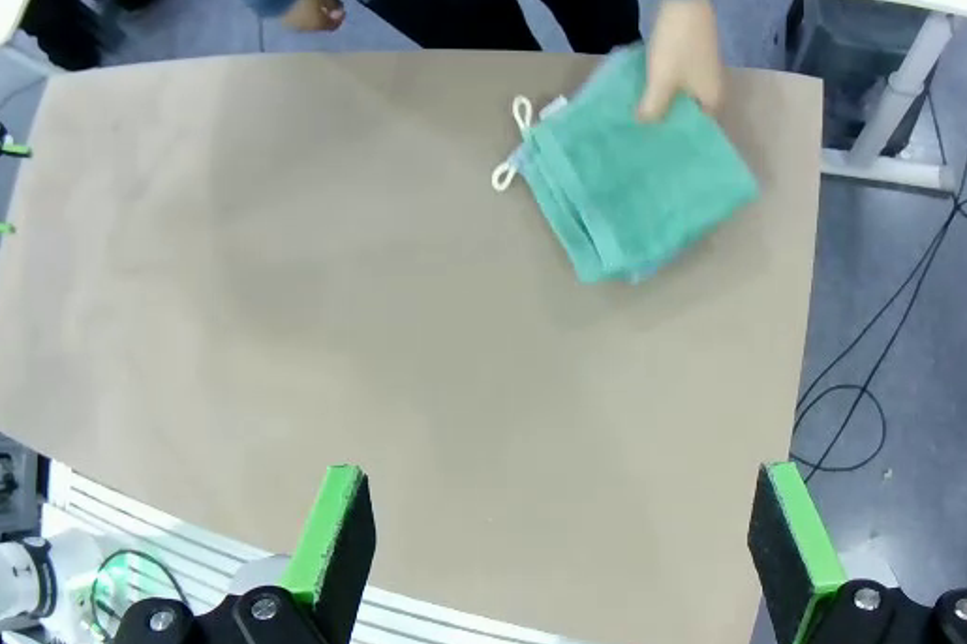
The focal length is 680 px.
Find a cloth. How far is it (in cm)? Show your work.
Pixel: (626, 190)
Endpoints: (551, 224), (702, 113)
Apparent span = √((702 - 551)² + (224 - 113)²) = 187 px
Physical span ≈ 18.0 cm
Distance from the camera = focal length · physical span / apparent span = 680 · 18.0 / 187 = 65.5 cm
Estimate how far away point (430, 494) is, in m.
0.673
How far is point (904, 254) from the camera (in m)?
1.446
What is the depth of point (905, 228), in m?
1.453
